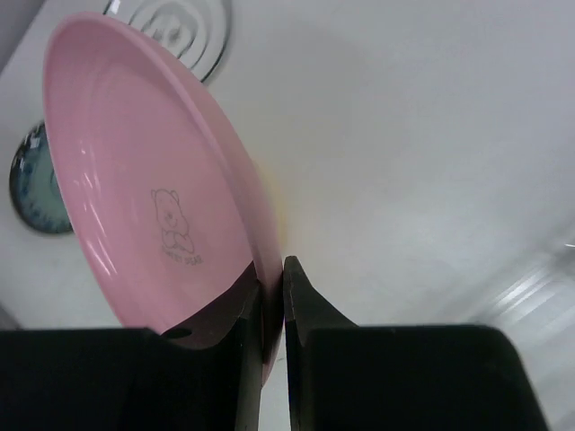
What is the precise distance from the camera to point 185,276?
20.9cm

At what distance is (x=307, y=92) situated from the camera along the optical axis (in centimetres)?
38.7

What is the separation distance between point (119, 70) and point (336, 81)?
26.1 centimetres

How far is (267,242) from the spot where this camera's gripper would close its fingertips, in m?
0.028

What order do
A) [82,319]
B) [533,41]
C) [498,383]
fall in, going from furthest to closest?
1. [82,319]
2. [533,41]
3. [498,383]

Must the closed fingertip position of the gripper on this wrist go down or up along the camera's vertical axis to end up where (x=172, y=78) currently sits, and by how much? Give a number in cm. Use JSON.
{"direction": "up", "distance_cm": 6.7}

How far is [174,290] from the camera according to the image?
0.709ft

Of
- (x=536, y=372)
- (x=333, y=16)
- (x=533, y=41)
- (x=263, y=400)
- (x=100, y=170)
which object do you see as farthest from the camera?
(x=333, y=16)

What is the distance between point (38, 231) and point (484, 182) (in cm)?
50.1

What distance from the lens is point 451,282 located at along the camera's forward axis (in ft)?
1.097

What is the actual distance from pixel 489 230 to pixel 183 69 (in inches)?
12.18

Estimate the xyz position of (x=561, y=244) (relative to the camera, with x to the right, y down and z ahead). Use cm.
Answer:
(24.4, 2.4, 31.5)

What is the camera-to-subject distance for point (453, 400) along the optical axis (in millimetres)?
29

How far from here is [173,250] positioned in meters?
0.208

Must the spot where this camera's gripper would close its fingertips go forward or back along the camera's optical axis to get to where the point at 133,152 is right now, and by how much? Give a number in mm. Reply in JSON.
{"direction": "forward", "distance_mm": 47}

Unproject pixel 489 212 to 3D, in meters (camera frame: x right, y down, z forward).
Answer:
(0.188, -0.005, 0.332)

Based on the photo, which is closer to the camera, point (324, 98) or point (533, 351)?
point (533, 351)

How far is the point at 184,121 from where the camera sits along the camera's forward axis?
161 mm

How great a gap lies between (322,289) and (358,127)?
17.2 centimetres

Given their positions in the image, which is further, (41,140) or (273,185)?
(41,140)

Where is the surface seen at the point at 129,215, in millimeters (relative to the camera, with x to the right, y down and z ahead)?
(-98, -1, 218)

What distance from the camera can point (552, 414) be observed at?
30.4 centimetres

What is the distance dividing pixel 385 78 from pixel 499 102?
0.365 feet

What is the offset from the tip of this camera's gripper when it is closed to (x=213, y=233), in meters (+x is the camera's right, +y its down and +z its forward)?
(-0.033, -0.012, 0.032)

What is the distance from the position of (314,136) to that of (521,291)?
0.247 m

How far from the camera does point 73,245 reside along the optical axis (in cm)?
43.7

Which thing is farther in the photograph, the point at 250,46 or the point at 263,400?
the point at 250,46
